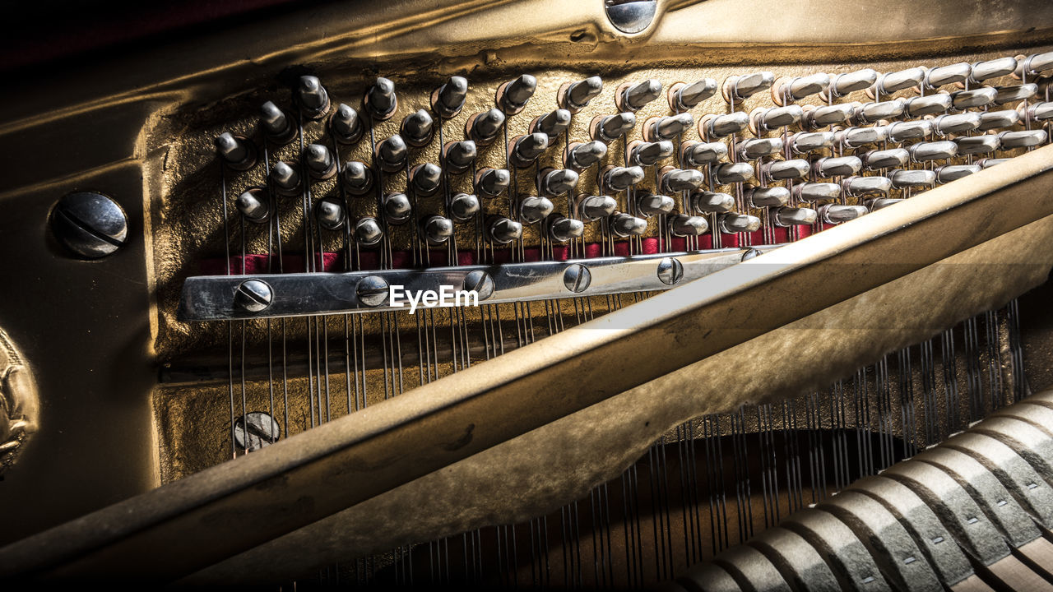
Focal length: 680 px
<question>Teleop here, how wide is the bolt at column 90, row 224 so I can set the jaws?</question>
<answer>roughly 2.4 cm</answer>
